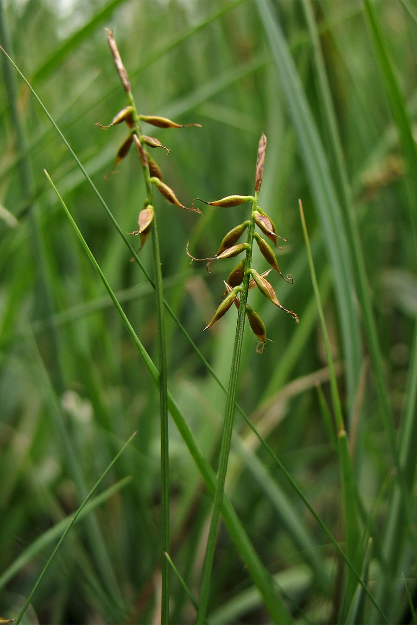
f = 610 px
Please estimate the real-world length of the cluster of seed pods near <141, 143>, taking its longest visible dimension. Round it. It's 1 inch long.
